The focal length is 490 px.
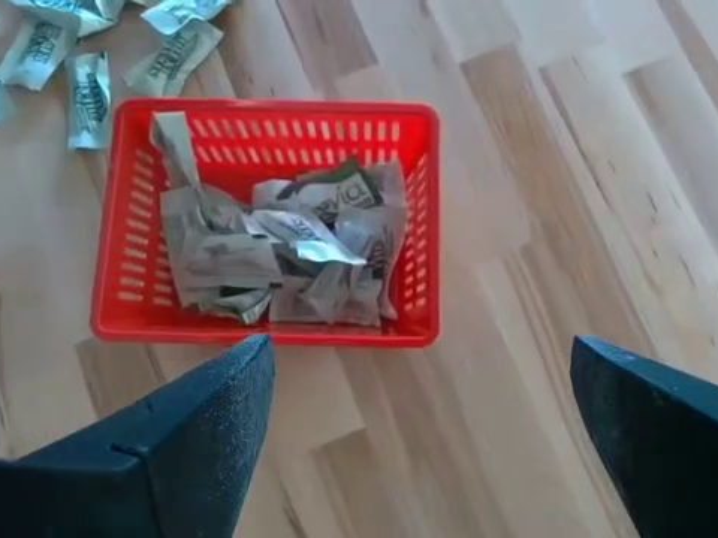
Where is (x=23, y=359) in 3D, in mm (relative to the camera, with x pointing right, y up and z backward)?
(-184, -50, -274)

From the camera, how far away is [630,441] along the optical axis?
0.273ft

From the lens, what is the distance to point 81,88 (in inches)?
11.64

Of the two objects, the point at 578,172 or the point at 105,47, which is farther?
the point at 105,47

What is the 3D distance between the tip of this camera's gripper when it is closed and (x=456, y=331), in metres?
0.162

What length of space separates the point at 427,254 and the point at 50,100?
0.817 ft

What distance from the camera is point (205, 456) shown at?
7.5 centimetres

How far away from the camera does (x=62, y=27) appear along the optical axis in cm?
30.1

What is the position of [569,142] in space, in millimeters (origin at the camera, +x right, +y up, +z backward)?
(124, 75, -280)

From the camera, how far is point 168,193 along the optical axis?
0.255 meters

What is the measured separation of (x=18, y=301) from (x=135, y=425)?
26.6 cm

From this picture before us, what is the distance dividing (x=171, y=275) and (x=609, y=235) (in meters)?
0.245

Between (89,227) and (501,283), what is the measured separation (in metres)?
0.237

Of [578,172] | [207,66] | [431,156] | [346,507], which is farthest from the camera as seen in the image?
[207,66]

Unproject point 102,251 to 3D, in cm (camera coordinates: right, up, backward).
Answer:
(-11.2, 0.8, -21.8)

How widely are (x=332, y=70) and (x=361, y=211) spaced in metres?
0.102

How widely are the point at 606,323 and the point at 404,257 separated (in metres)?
0.118

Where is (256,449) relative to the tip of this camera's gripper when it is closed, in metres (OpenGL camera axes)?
(-0.036, -0.017, 0.012)

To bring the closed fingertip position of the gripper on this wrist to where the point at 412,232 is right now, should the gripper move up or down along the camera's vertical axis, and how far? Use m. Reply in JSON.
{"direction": "up", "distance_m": 0.038}

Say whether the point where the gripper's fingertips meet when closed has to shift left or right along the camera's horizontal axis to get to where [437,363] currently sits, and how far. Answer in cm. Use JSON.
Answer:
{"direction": "right", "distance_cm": 2.7}

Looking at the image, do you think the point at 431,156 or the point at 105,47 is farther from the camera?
the point at 105,47

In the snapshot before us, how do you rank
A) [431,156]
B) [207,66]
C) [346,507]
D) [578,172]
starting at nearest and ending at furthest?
[431,156]
[346,507]
[578,172]
[207,66]

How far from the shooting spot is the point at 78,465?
0.057 metres

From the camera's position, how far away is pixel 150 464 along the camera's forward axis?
6.1cm

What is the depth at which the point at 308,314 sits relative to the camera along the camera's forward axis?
25.3cm

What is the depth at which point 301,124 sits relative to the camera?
0.243 metres

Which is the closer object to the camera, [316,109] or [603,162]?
[316,109]
